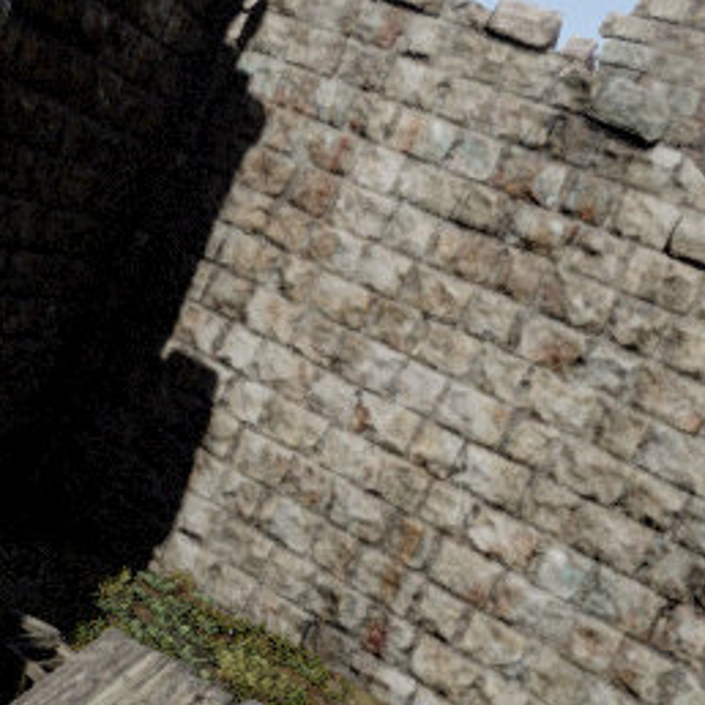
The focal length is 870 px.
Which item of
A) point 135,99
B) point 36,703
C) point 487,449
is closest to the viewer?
point 36,703

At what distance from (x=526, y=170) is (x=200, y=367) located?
3947 mm

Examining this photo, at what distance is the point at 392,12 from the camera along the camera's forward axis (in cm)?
939

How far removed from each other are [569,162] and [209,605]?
18.7 ft

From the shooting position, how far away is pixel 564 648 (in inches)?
356

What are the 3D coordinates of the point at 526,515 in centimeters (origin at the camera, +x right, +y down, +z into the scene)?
(157, 152, 910)

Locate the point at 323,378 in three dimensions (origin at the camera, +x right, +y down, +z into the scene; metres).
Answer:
(-0.34, 0.25, 9.43)

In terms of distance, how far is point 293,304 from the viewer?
9495mm

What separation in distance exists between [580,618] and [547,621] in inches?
11.3

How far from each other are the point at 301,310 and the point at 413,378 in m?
1.35

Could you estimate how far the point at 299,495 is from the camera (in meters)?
9.48

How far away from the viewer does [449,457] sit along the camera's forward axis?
921 centimetres

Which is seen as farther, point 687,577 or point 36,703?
point 687,577

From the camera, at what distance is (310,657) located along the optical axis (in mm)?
9462

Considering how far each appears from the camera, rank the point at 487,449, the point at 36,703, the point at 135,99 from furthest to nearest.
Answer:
the point at 487,449
the point at 135,99
the point at 36,703

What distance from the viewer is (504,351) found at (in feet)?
30.0

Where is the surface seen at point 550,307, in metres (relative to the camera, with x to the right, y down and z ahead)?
(1.84, -0.48, 9.08)

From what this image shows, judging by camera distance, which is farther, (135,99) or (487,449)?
(487,449)

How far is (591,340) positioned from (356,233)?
8.13ft

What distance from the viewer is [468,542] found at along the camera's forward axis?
9.18 meters

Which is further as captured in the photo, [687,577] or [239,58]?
[239,58]

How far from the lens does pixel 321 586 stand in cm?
946

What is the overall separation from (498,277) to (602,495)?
2.25 meters
